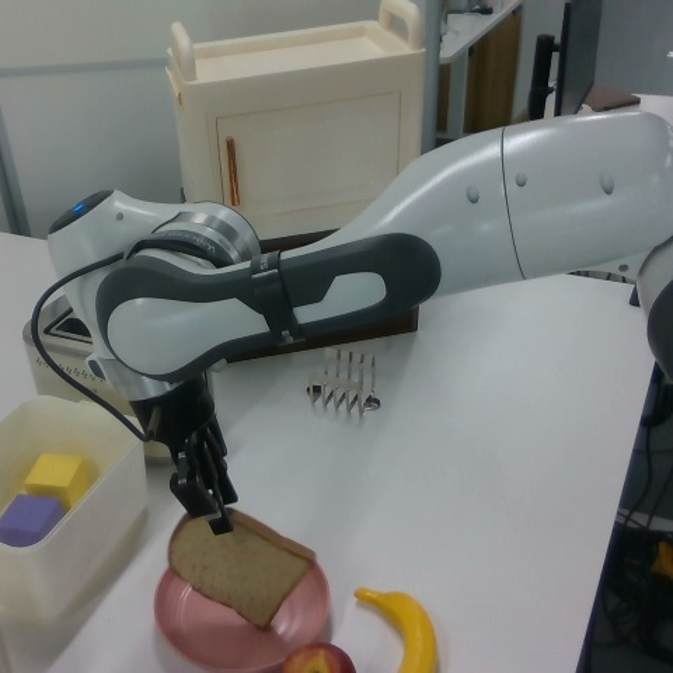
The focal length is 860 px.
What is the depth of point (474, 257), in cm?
58.2
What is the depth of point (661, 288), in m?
0.55
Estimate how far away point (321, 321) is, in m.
0.60
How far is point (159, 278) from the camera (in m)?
0.62
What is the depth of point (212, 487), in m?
0.83
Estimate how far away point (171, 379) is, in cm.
65.4
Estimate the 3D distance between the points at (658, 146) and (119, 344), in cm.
38.3
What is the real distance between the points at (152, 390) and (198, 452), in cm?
9.1
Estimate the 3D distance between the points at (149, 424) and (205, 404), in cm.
5.6
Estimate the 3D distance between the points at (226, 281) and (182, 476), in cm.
25.9
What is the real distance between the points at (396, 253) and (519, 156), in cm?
10.2
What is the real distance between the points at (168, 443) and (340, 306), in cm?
27.7
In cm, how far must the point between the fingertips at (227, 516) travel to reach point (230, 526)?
2.8
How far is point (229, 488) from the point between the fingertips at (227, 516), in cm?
2.9
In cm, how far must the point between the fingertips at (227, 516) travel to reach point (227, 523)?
2.9
